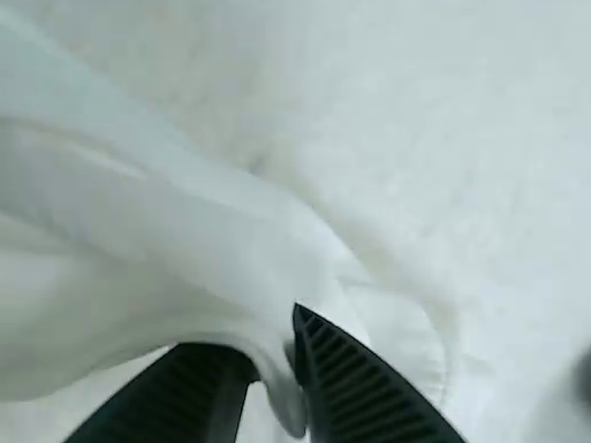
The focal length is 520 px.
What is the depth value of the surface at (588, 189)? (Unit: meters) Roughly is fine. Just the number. 0.19
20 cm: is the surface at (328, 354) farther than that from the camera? No.
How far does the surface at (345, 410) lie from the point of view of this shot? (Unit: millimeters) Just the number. 87
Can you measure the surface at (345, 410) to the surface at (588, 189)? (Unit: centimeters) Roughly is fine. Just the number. 15
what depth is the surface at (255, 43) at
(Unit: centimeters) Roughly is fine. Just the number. 18
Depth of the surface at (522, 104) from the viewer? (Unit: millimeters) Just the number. 188
